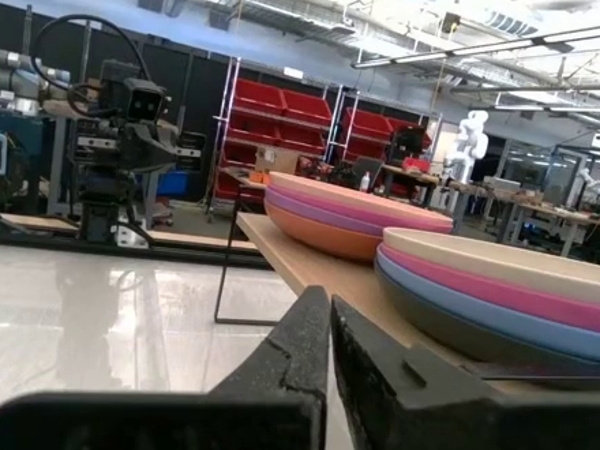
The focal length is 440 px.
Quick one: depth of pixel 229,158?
Roughly 429.2 centimeters from the viewpoint.
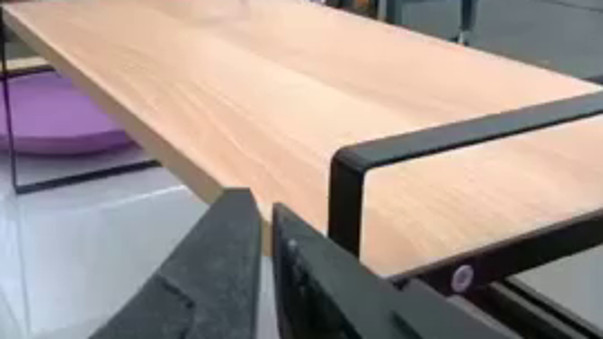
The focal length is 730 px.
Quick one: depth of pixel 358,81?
Roughly 32.8 centimeters from the viewpoint.
